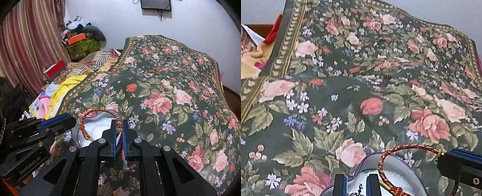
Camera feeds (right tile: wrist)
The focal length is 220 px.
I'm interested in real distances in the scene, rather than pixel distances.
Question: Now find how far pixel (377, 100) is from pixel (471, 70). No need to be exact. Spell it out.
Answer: Six hundred three millimetres.

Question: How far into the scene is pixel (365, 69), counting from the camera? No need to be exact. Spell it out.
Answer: Four hundred ninety millimetres.

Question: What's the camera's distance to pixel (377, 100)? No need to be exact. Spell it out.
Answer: Two hundred sixty-six millimetres.

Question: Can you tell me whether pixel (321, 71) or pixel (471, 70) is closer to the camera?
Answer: Pixel (321, 71).

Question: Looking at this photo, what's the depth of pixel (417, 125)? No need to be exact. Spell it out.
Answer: Two hundred forty-seven millimetres.

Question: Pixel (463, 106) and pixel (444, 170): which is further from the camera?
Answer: Pixel (463, 106).

